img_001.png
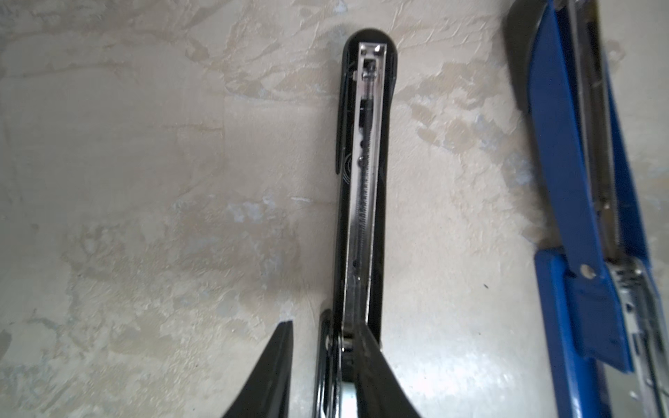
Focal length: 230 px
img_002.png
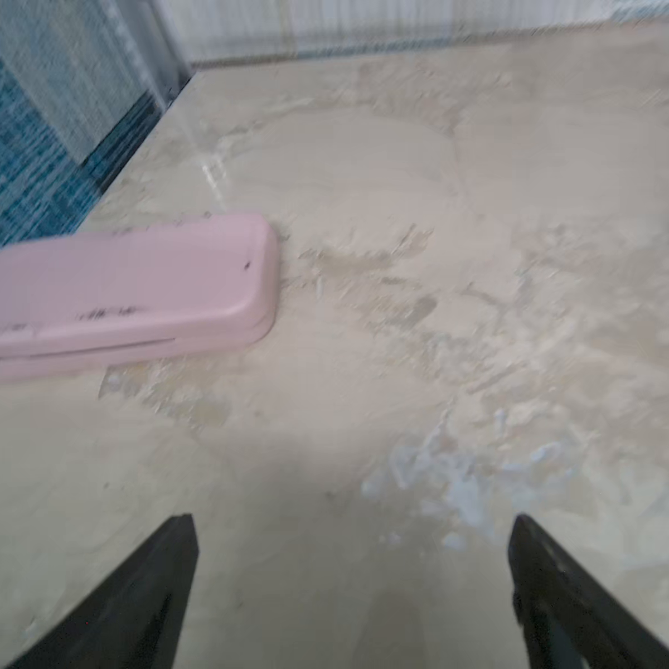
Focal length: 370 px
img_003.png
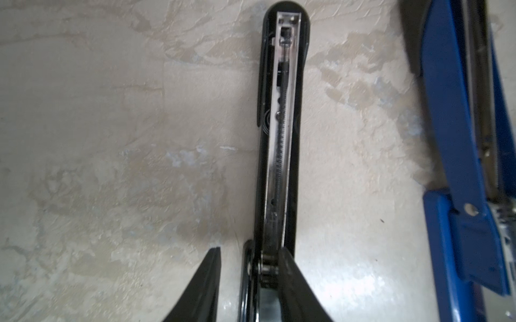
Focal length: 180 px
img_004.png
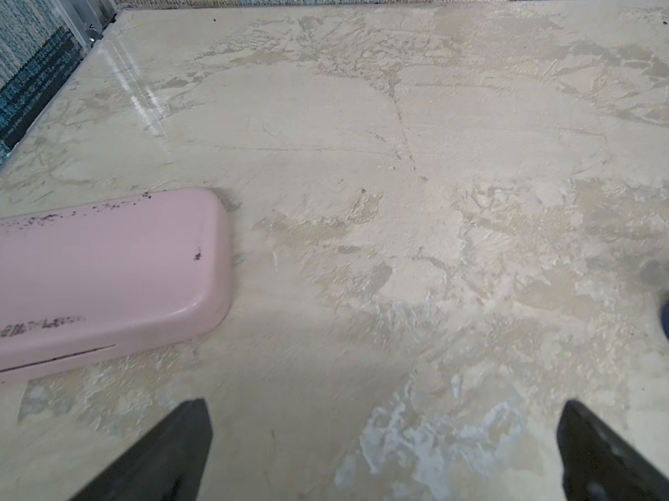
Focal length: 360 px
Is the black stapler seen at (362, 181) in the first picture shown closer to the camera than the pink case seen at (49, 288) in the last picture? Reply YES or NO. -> YES.
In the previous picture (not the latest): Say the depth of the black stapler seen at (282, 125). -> 0.106 m.
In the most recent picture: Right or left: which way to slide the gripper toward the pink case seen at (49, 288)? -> Left.
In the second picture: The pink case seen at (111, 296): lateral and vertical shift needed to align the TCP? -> 0.107 m to the left; 0.020 m up.
